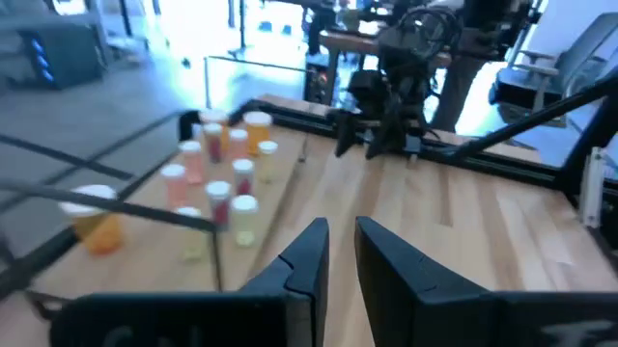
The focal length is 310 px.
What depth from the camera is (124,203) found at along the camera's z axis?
0.699ft

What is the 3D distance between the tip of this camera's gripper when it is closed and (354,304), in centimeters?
30.0

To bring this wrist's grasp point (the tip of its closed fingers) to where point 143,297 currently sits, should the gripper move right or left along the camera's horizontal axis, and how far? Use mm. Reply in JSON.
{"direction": "left", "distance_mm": 29}

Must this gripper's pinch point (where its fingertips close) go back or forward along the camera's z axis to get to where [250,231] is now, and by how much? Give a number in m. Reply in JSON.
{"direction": "forward", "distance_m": 0.275}

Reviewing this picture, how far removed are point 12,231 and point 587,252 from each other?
6.739 feet

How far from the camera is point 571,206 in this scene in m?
0.60

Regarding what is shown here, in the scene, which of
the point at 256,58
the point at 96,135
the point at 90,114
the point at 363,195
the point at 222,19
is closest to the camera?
the point at 363,195

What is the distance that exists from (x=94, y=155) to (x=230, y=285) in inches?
84.42

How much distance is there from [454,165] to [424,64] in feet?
0.86

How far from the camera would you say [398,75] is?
20.67 inches

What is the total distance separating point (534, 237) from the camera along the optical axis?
513 mm

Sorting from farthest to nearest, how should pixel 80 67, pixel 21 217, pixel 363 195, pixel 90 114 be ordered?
pixel 80 67, pixel 90 114, pixel 21 217, pixel 363 195

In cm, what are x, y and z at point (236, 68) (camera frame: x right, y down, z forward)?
(-91.8, -130.3, 376.8)

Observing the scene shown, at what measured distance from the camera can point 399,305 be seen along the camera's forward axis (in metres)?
0.07

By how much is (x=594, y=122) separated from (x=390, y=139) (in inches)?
15.91

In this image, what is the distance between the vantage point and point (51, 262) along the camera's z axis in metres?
0.37

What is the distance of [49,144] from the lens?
205.9 centimetres

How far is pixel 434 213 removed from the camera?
537mm

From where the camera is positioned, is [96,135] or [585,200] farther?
[96,135]

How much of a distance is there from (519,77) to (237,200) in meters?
2.52

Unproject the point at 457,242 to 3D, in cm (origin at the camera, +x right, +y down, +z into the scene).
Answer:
(22.5, 10.2, 48.3)

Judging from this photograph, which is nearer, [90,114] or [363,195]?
[363,195]

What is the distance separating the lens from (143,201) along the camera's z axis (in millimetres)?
417

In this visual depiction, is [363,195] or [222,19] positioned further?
[222,19]

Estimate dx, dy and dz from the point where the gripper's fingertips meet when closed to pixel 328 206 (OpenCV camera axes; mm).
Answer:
(18, 31, 415)

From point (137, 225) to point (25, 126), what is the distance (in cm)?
261.0

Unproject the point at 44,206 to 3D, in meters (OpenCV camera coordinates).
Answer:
(-1.363, 0.154, 1.577)
